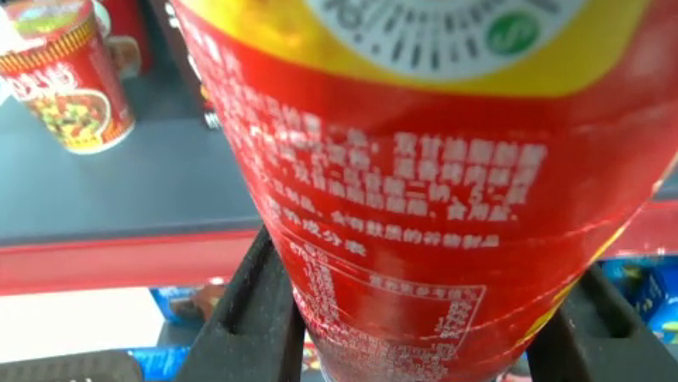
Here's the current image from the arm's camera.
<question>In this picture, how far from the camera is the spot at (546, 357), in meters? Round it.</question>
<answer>0.08 m</answer>
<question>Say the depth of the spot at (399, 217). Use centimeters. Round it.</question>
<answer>5 cm</answer>
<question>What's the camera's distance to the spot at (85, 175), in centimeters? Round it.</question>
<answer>37 cm</answer>
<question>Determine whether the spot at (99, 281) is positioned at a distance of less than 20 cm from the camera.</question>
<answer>nope</answer>
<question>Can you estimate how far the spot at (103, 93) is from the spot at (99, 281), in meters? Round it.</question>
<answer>0.14 m</answer>
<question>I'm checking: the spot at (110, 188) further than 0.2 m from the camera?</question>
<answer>yep</answer>
